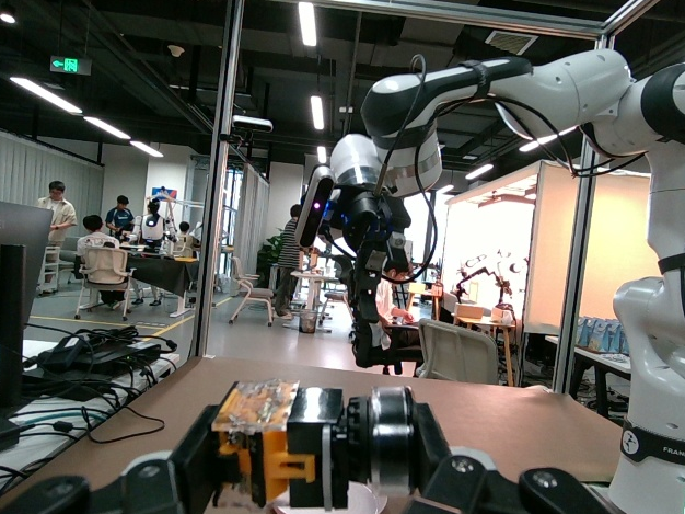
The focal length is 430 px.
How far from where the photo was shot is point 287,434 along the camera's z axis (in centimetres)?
12.7

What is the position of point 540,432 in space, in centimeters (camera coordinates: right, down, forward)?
(48.9, 43.3, 103.3)

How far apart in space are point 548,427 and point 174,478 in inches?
46.62

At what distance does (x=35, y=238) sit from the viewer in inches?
40.65

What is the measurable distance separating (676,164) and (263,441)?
0.698 metres

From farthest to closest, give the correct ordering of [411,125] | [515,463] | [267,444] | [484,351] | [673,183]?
1. [484,351]
2. [515,463]
3. [673,183]
4. [411,125]
5. [267,444]

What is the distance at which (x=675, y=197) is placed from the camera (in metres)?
0.601

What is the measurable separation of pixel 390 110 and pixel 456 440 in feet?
2.422

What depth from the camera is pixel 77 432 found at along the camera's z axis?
82.0cm

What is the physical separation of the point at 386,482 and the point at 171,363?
1.357m

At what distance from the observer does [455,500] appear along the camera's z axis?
94mm

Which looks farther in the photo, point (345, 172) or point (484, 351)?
point (484, 351)

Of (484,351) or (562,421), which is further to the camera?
(484,351)

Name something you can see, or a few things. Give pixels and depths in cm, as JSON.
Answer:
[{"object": "orange switch", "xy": [268, 437], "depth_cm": 12.7}]

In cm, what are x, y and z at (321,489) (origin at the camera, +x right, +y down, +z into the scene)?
(-0.6, 7.1, 12.7)

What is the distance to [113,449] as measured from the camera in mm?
743

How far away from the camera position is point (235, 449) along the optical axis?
12.8cm

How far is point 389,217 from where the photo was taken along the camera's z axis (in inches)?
23.44
